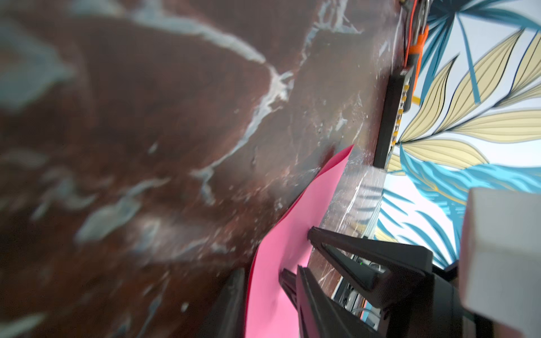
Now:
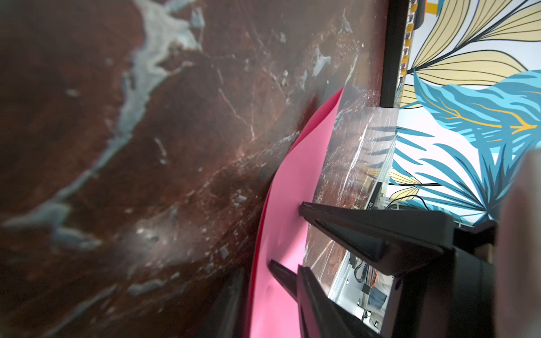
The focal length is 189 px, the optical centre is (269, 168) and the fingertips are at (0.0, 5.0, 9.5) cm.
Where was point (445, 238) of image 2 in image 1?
[426, 265]
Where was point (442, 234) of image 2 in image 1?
[424, 262]
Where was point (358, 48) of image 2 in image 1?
[364, 117]
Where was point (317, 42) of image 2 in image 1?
[341, 108]
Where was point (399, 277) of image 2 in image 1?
[387, 309]
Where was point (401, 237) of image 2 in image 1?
[393, 261]
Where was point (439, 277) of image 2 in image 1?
[421, 303]
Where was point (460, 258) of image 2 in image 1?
[438, 281]
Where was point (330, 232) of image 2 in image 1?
[332, 258]
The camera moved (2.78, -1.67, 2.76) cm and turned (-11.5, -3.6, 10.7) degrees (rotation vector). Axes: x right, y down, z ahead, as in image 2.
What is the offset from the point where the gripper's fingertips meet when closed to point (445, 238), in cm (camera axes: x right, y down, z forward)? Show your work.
In image 1: (426, 265)
Lens distortion: small
With the camera's turn undone = (426, 265) rotated by (11.5, 3.6, -10.7) degrees = (448, 195)
Disparity in y = 195 − 238 = -43 px
Pixels from centre = 195 − 168 = 27 px
Depth = (focal length × move down − pixels from centre × move ahead) / disparity = (189 × (-1.67) − 27 × 2.76) / (-43) = (-315.63 − 74.52) / (-43) = -390.15 / (-43) = 9.1 cm
Right of the camera ≈ 8.4 cm
Down from the camera ≈ 3.2 cm
Offset = (right, down, depth) − fingertips = (8.4, 3.2, 9.1) − (0.0, 5.0, 9.5) = (8.4, -1.8, -0.4) cm
Between the fingers? no
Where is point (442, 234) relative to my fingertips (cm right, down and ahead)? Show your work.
In image 1: (424, 262)
Lens distortion: small
With the camera's turn undone = (424, 262) rotated by (11.5, 3.6, -10.7) degrees = (446, 192)
Disparity in y = 192 − 234 = -42 px
Pixels from centre = 192 − 168 = 24 px
Depth = (focal length × move down − pixels from centre × move ahead) / disparity = (189 × (-1.67) − 24 × 2.76) / (-42) = (-315.63 − 66.24) / (-42) = -381.87 / (-42) = 9.1 cm
Right of the camera ≈ 8.3 cm
Down from the camera ≈ 3.0 cm
Offset = (right, down, depth) − fingertips = (8.3, 3.0, 9.1) − (0.0, 5.0, 9.5) = (8.3, -2.0, -0.4) cm
Between the fingers? no
